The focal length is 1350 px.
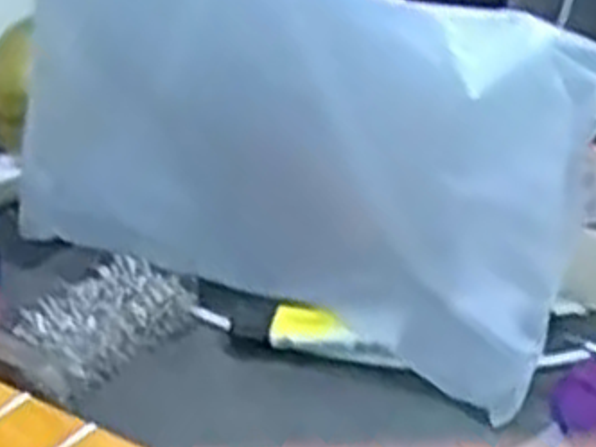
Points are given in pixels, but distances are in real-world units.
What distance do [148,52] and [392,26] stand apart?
0.440 ft

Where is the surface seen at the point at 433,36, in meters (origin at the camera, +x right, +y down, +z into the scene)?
(0.051, -0.070, 0.520)

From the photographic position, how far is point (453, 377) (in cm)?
56.2

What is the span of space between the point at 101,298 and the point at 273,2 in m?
0.157

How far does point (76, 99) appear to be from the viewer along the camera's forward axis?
0.637 metres

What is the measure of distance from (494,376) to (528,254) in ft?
0.170

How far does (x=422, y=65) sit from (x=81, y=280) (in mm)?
200

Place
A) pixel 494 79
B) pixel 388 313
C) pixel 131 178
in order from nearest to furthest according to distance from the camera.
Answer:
pixel 494 79, pixel 388 313, pixel 131 178

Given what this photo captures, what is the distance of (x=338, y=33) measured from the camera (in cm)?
55.5

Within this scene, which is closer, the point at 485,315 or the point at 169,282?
the point at 485,315

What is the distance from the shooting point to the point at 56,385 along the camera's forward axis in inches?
22.35

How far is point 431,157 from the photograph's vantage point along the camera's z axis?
53.9cm

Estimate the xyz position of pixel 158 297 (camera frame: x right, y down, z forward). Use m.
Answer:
(-0.063, 0.033, 0.608)

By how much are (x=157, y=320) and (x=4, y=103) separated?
229mm

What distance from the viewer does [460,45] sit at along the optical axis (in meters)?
0.513

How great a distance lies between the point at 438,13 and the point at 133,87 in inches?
6.62

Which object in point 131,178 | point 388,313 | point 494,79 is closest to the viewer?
point 494,79

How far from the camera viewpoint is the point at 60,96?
0.642 metres

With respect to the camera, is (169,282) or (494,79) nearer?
(494,79)

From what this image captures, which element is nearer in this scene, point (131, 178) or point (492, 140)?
point (492, 140)

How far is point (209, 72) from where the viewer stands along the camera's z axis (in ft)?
1.996

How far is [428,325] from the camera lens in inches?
22.57

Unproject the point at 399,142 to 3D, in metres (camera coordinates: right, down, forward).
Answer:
(0.041, -0.033, 0.554)
